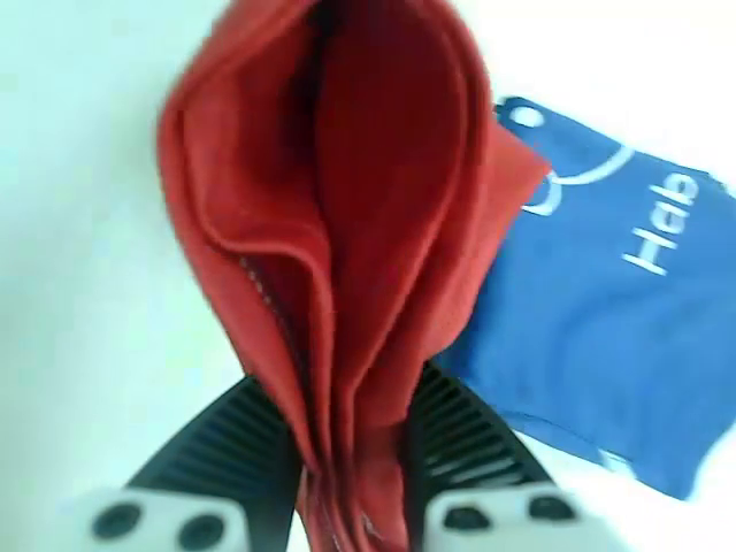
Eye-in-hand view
If you stretched a string from the folded blue shirt seen at [610, 309] straight to the spot at pixel [198, 384], how long would it be? Tell me briefly.
Estimated: 20.5cm.
If you stretched a string from the spot at pixel [657, 316] straight to the spot at pixel [554, 197], how long would it be? Tell me briefly.
Estimated: 7.3cm.
If you stretched a string from the spot at pixel [101, 291] straight to the spot at pixel [648, 500], how long would it be? Tell me briefly.
Estimated: 33.5cm.
If you stretched a string from the spot at pixel [69, 196] straight to the spot at pixel [148, 282], how long would it be? Tell me briefly.
Estimated: 5.7cm.
How much distance separates the camera from the spot at pixel [657, 316]? Tell me briefly.
Roughly 23.6cm from the viewpoint.
Which lies at the greater depth: the spot at pixel [648, 500] or the spot at pixel [554, 197]? Tell me briefly.
I think the spot at pixel [648, 500].
Need depth of the folded blue shirt seen at [610, 309] from the camera. Tell me briefly.
Maybe 22.9cm.
